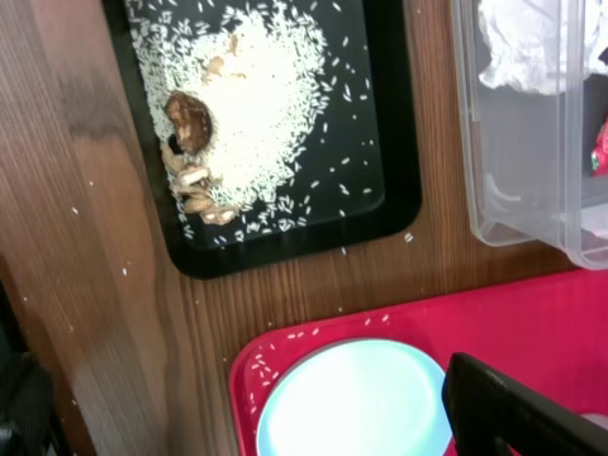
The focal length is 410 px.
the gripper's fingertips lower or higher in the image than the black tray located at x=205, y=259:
lower
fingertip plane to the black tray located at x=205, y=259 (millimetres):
213
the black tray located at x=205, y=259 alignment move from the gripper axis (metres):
0.033 left, 0.093 down
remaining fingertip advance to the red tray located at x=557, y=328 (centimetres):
24.5
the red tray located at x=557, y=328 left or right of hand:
right
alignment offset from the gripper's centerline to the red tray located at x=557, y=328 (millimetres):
304 right, 191 down
